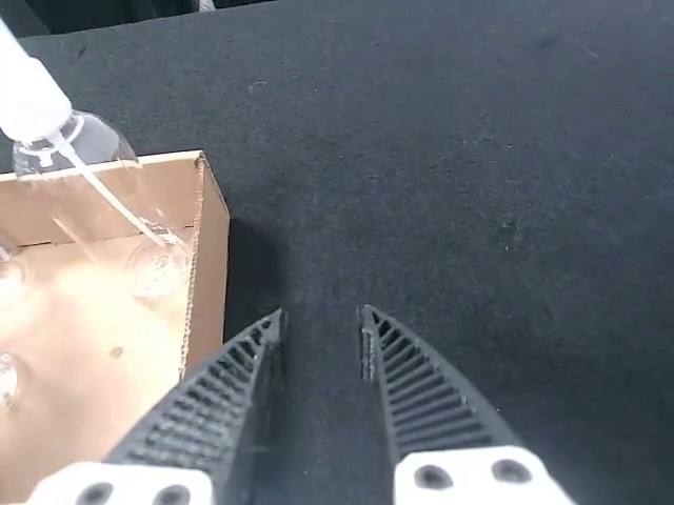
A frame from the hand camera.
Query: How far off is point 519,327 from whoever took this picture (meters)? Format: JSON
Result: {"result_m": 0.239}
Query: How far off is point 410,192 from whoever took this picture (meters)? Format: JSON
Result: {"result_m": 0.286}
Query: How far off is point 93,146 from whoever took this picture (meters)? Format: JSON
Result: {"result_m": 0.183}
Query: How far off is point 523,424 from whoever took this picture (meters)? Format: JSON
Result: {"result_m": 0.215}
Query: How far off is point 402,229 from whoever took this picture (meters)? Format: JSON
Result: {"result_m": 0.273}
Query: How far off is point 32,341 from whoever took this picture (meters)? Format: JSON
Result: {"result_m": 0.263}
